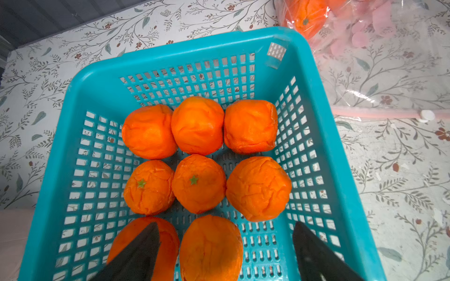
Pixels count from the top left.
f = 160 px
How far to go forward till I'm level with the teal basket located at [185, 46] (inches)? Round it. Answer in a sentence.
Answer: The approach-axis offset between the TCP and the teal basket located at [185, 46] is 5 in.
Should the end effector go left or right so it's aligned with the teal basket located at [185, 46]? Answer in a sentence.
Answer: The teal basket located at [185, 46] is positioned to the gripper's left.
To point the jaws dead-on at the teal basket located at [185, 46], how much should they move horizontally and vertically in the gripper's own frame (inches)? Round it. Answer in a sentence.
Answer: The in-plane displacement from the gripper axis to the teal basket located at [185, 46] amounts to 2 in left and 4 in up.
